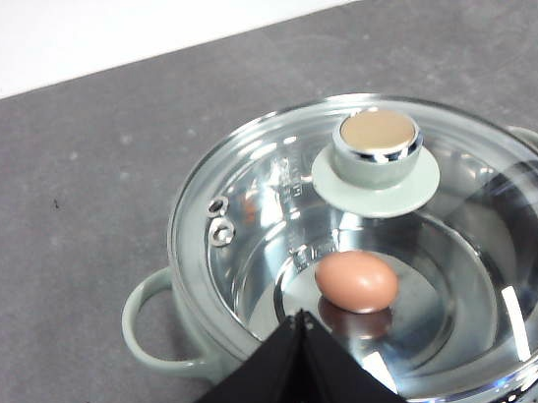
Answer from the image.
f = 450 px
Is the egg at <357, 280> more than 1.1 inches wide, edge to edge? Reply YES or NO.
YES
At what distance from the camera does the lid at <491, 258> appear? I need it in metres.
It's 0.310 metres away.
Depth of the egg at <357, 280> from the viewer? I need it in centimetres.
The camera is 29.8 centimetres from the egg at <357, 280>.
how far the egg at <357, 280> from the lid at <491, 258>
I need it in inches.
Close to 3.8 inches.
